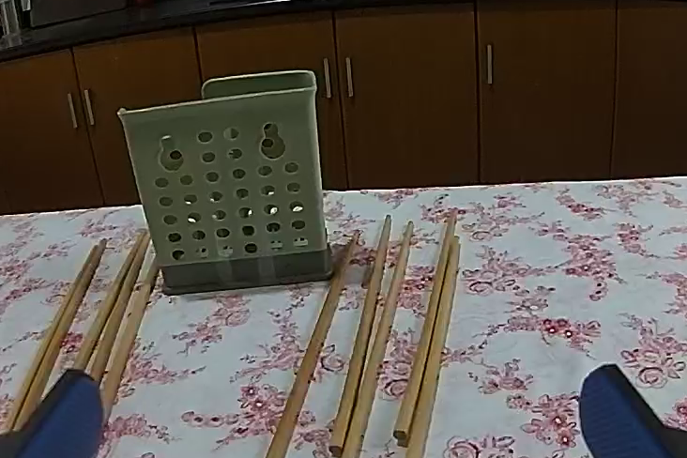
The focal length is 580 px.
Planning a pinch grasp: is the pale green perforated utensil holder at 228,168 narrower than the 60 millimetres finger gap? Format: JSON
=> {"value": false}
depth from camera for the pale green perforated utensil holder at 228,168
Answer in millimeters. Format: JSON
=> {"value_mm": 384}
